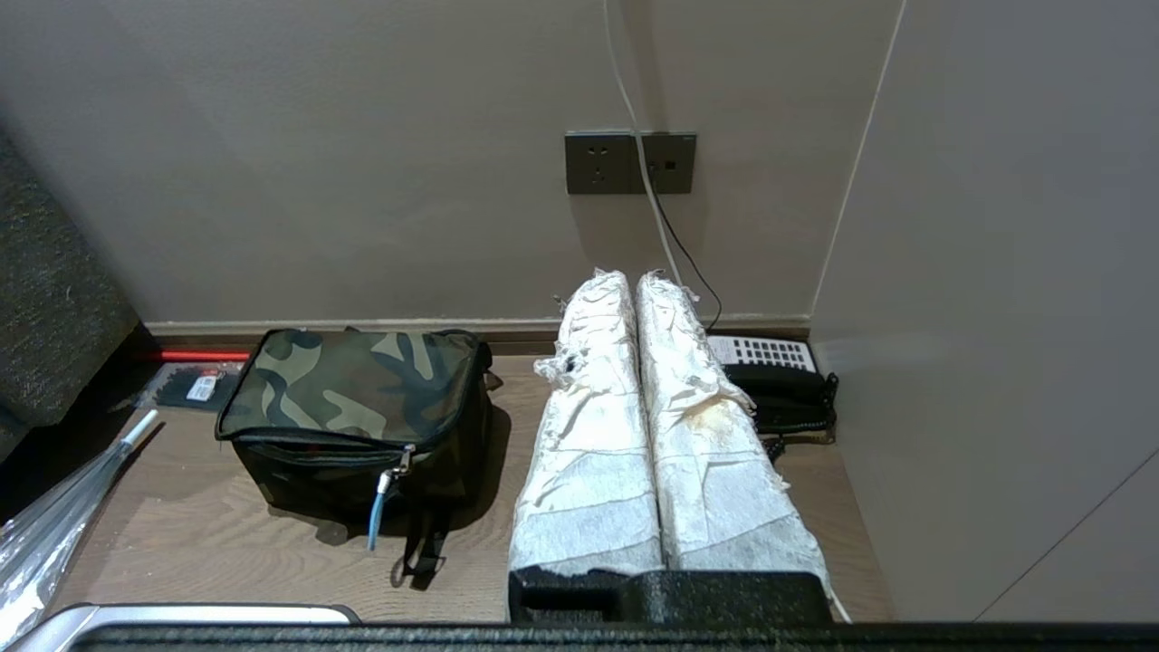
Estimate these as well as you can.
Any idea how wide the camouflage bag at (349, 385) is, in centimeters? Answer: Maybe 35.5 cm.
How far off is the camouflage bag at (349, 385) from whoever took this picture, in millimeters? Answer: Approximately 771 mm.
